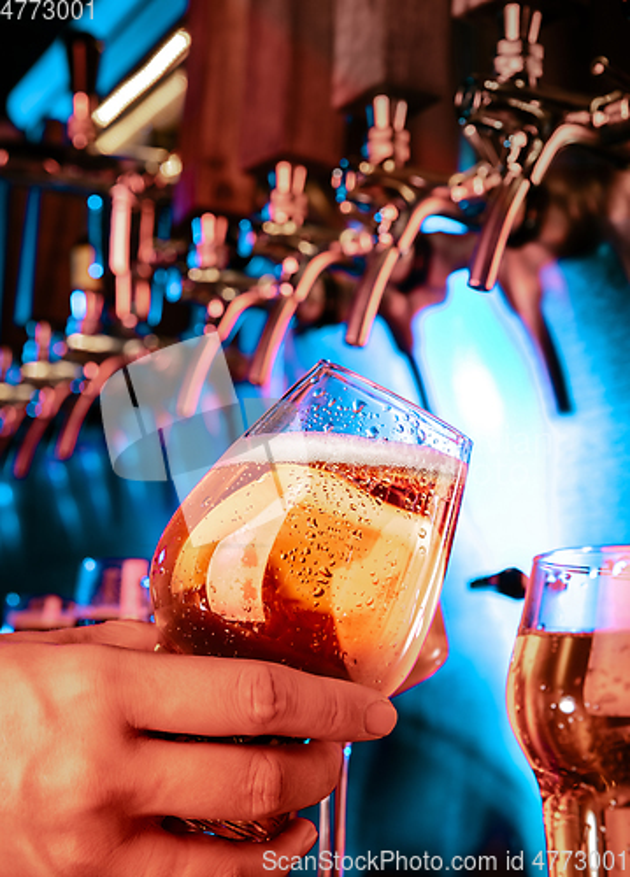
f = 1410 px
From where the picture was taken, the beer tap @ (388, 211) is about 27.2 inches away.
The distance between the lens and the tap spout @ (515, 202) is 23.5 inches.
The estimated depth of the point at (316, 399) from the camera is 18.4 inches.
